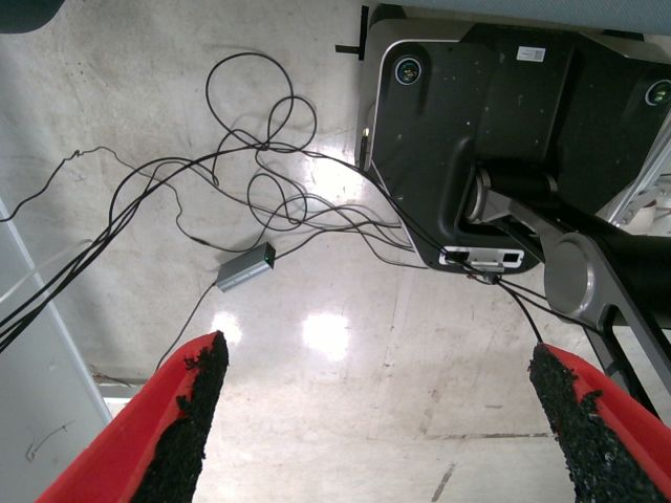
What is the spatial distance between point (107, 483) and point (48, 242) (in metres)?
1.580

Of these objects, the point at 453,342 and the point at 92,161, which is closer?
the point at 92,161

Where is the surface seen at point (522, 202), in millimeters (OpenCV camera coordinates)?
(320, -94, 720)

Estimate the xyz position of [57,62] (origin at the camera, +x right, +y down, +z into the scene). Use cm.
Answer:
(-70.7, -47.9, 99.9)

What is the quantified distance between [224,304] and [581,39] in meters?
1.338

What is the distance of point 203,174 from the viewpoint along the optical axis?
120.4 cm

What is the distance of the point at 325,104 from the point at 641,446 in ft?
3.636

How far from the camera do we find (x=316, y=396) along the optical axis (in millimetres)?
1975

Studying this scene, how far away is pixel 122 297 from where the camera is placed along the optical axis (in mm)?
1506

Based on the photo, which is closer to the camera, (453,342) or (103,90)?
(103,90)

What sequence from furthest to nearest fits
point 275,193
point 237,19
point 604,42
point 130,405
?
1. point 275,193
2. point 237,19
3. point 604,42
4. point 130,405

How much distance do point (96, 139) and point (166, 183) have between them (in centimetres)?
21.0

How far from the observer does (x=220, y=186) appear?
1.228m

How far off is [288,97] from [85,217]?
76.0 centimetres

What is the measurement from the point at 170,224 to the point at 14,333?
2.451 ft

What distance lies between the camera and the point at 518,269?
103.7 centimetres

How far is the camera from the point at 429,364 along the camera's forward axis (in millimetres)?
1841

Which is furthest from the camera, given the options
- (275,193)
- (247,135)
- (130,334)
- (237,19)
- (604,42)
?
(130,334)

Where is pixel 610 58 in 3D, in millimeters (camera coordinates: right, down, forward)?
(518, -381, 778)

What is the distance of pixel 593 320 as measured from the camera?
0.486 metres

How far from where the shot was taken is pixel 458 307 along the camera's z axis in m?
1.607

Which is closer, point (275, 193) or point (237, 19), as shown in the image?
point (237, 19)

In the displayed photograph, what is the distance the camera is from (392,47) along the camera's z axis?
29.73 inches
